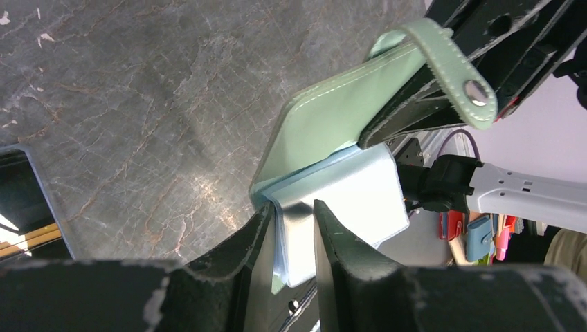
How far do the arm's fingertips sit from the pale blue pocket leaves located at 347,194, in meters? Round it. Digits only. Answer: 0.03
